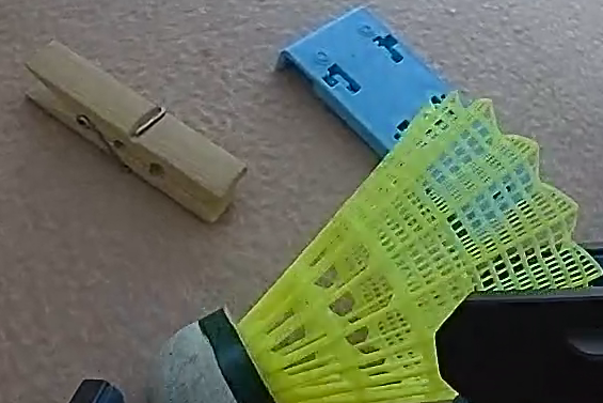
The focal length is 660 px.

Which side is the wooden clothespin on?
left
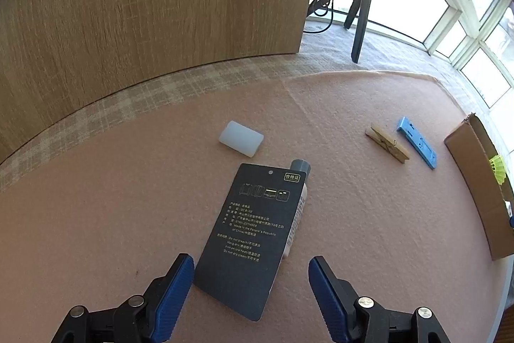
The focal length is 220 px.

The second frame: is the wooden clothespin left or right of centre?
right
